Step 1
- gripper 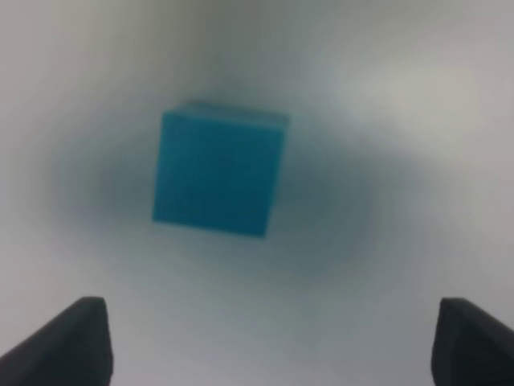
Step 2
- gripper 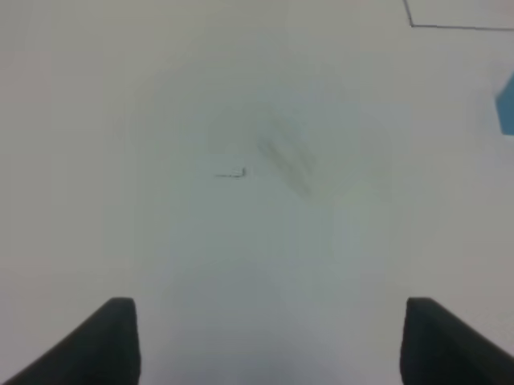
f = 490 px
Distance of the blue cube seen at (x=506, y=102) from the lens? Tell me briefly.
Somewhere near 43.0 centimetres.

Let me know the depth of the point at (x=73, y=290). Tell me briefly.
Around 35.4 centimetres.

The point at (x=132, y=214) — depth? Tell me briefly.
Depth: 38.4 centimetres.

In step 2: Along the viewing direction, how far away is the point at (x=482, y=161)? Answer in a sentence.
I'd say 42.1 centimetres.

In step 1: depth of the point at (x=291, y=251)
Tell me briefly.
Estimated at 22.0 centimetres.

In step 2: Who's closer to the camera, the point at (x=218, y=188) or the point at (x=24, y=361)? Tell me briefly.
The point at (x=24, y=361), I think.

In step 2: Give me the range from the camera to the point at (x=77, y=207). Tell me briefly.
Around 38.5 centimetres.

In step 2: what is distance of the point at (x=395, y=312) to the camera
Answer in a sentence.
The point at (x=395, y=312) sits about 35.7 centimetres away.

